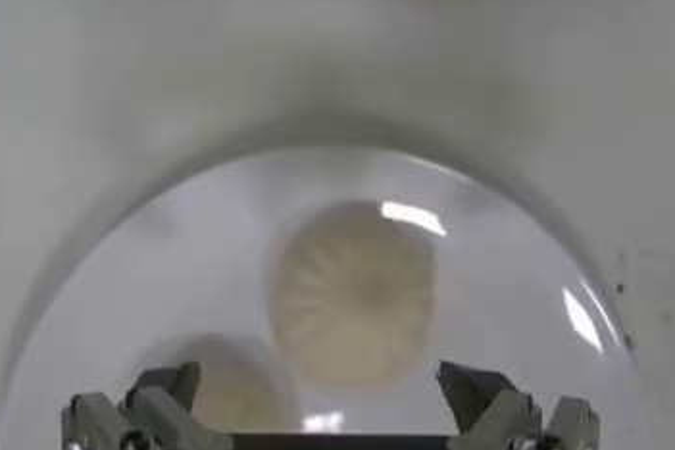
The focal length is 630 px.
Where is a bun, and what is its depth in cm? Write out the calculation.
Position in the image: (352, 293)
Endpoints: (337, 388), (365, 200)
Size in the image = sqrt((365 - 337)^2 + (388 - 200)^2) = 190 px
True size ≈ 9.0 cm
Distance = focal length * true size / size in the image = 630 * 9.0 / 190 = 29.8 cm
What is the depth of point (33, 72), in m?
0.301
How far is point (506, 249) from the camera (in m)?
0.297
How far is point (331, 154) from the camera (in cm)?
29.0
